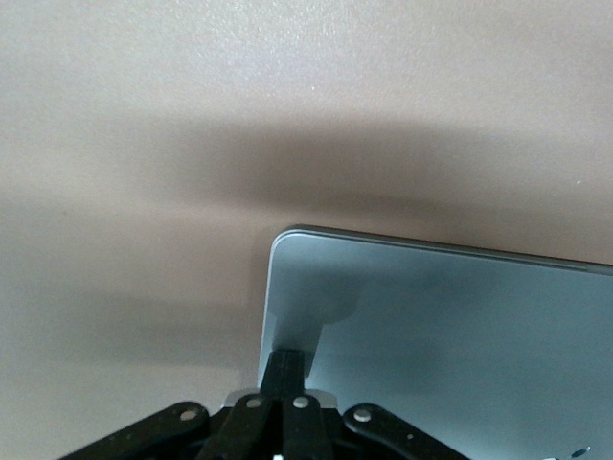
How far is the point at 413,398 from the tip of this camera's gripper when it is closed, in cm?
6.0

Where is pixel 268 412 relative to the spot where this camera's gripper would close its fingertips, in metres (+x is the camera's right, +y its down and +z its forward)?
(-0.002, -0.008, -0.051)

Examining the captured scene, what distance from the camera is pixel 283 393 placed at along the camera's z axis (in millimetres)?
127

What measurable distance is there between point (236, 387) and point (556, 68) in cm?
18.1

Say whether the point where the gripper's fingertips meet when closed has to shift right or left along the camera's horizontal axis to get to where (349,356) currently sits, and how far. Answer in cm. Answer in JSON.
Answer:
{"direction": "right", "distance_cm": 2.8}

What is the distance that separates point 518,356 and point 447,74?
122 millimetres

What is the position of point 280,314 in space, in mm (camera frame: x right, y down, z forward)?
(-12, 33, 154)

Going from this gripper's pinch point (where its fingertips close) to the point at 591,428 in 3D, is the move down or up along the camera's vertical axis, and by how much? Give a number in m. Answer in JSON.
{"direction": "down", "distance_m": 0.031}

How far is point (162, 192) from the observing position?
0.458ft

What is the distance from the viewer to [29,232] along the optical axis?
5.72 inches

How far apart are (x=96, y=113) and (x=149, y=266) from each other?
6.0cm

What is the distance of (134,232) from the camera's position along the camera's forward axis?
0.145 m

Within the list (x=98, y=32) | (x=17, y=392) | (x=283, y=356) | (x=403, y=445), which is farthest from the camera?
(x=17, y=392)

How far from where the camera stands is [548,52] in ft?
0.401

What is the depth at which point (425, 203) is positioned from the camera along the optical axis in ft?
0.463

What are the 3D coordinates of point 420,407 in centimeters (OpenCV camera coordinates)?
(5.2, 8.1, 17.1)

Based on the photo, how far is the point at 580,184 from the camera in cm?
13.9

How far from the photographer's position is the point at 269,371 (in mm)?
142

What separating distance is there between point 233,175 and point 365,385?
0.108 meters

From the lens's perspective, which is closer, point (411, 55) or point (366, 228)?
point (411, 55)

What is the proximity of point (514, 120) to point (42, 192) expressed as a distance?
0.176 meters

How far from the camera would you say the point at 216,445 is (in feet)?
0.295

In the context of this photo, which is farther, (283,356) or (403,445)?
(283,356)

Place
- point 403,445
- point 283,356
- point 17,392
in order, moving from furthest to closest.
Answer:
point 17,392
point 283,356
point 403,445

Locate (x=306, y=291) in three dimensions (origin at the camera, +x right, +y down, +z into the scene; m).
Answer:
(-0.001, 0.023, 0.150)

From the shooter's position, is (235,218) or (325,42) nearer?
(325,42)
